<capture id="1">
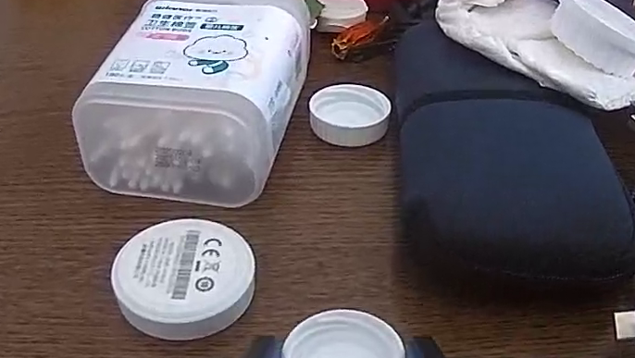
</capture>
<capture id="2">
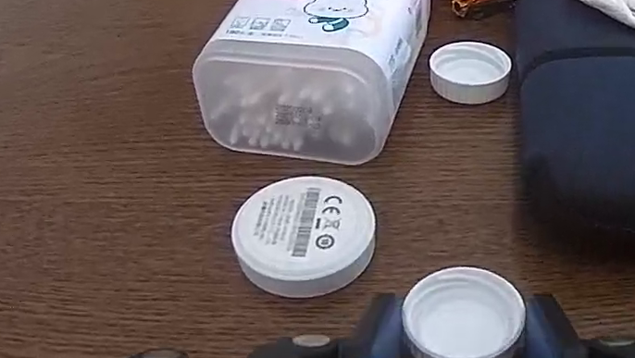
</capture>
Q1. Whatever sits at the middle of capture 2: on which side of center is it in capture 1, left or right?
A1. left

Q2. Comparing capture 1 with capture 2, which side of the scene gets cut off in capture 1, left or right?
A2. left

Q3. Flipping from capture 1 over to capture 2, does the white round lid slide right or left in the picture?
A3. right

